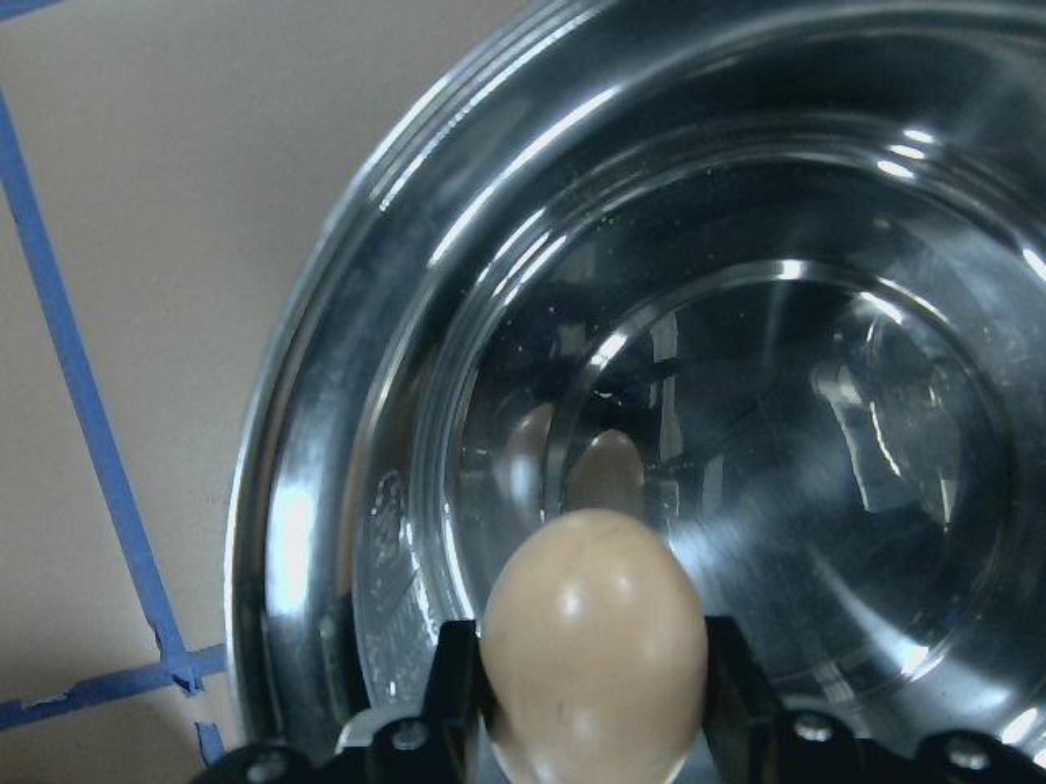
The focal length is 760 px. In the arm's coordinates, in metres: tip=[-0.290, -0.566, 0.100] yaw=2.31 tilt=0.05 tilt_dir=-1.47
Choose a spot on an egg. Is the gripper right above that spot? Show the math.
Egg: at (594, 644)
Spot straight below the gripper: (586, 665)
Offset right in the image ≈ 0.001 m
Offset up in the image ≈ 0.017 m
Image right, in the arm's axes = (cos(yaw), sin(yaw)) = (cos(2.31), sin(2.31)) = (-0.674, 0.739)
Image up, in the arm's axes = (-sin(yaw), cos(yaw)) = (-0.739, -0.674)
Move = offset right × image right + offset up × image up = 0.001 × (-0.674, 0.739) + 0.017 × (-0.739, -0.674) = (-0.013, -0.011) m
Target = tip + move = (-0.290, -0.566) + (-0.013, -0.011) = (-0.303, -0.577) m
Distance to move = √((-0.013)² + (-0.011)²) = 0.017 m
Lined up (within 0.02 m)? 0.017 < 0.02, so yes
